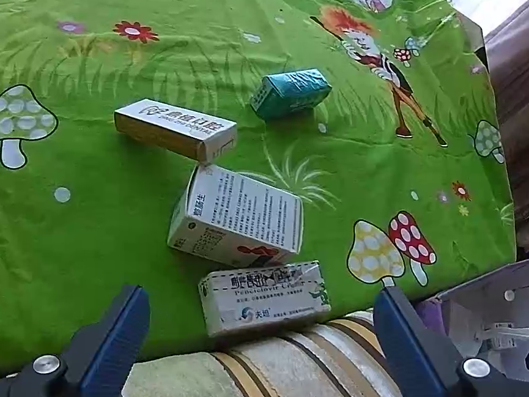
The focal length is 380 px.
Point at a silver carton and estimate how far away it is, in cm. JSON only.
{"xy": [263, 298], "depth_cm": 20.1}
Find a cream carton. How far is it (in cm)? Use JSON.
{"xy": [175, 130], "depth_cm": 20.7}
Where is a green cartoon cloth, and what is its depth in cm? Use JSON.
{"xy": [22, 243], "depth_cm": 17.5}
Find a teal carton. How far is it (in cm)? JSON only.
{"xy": [291, 93], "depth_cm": 29.5}
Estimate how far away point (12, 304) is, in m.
0.157
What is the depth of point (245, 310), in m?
0.193
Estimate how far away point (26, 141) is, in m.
0.204
